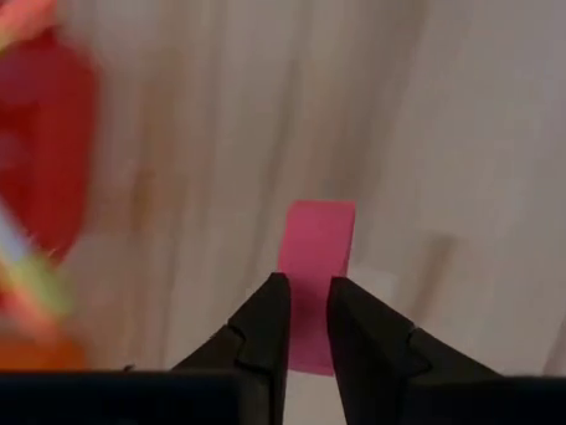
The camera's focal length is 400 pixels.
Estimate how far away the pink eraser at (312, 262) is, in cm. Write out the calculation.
True size ≈ 4.7 cm
Edge pixels: (297, 370), (322, 202)
Size in pixels = sqrt((322 - 297)^2 + (370 - 202)^2) = 170 px
Depth = focal length * true size / size in pixels = 400 * 4.7 / 170 = 11.1 cm
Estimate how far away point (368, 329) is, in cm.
7.4
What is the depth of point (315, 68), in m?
0.18
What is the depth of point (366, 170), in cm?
19.2
